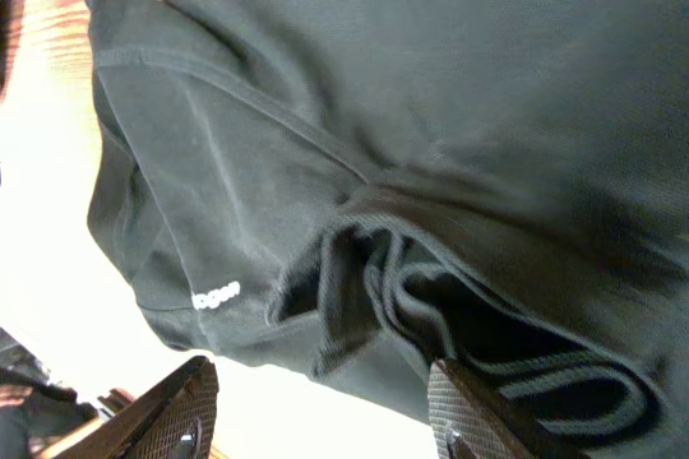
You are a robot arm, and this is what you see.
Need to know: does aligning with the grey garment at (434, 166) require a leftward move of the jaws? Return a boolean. False
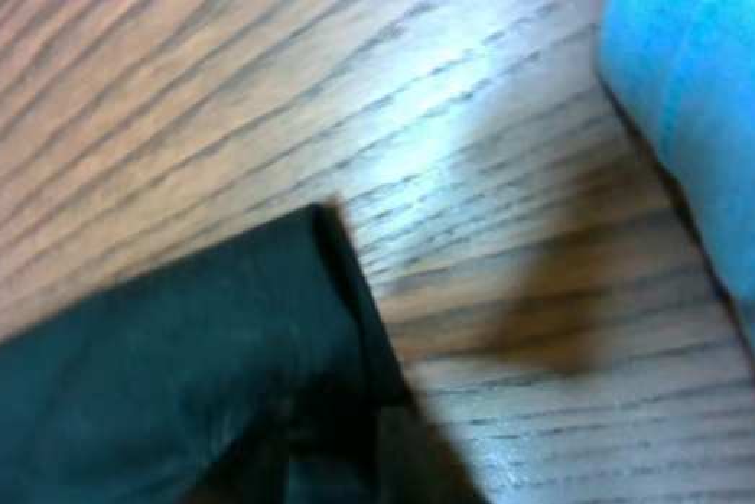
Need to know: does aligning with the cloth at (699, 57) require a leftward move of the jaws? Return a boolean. False
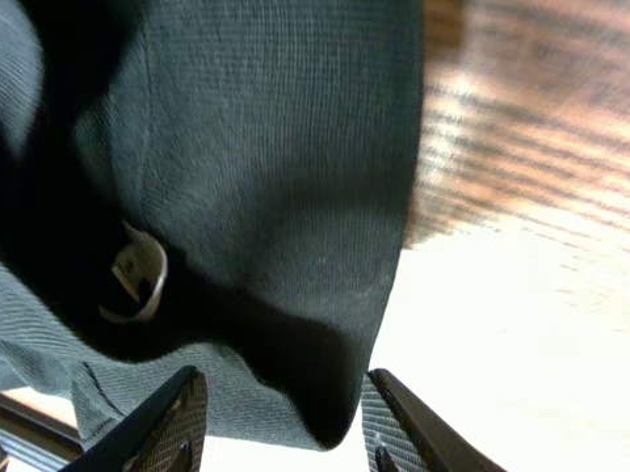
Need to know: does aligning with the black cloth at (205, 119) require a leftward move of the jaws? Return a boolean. True
